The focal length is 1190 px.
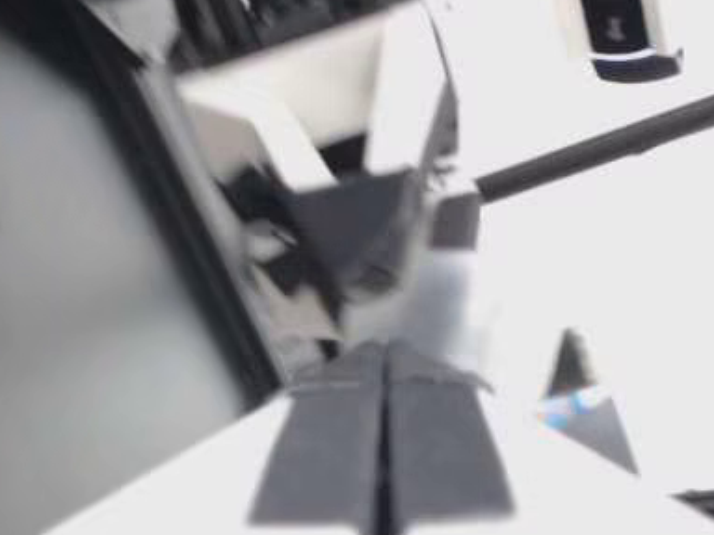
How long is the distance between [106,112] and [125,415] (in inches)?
6.87

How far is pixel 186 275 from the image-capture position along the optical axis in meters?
0.651

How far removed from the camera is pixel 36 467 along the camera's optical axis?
1.444ft

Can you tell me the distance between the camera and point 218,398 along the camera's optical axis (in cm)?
63.8

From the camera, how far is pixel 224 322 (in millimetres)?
683

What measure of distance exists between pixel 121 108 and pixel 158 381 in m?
0.151

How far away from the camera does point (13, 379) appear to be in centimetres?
44.6

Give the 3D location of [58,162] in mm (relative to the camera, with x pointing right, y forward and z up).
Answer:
(-135, 544, 47)

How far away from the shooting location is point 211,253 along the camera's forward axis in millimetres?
666

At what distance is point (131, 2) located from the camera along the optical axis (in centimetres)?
62.4

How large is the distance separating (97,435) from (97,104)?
0.193m

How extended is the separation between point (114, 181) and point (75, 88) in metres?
0.049

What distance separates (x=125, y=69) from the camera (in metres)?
0.617

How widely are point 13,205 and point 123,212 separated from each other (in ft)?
0.357

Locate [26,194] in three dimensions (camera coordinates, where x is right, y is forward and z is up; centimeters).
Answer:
(-13.9, 50.6, 3.1)

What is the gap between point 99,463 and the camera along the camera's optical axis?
487 millimetres

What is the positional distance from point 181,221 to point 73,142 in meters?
0.103

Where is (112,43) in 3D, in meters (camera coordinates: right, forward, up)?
(-0.122, 0.602, 0.112)
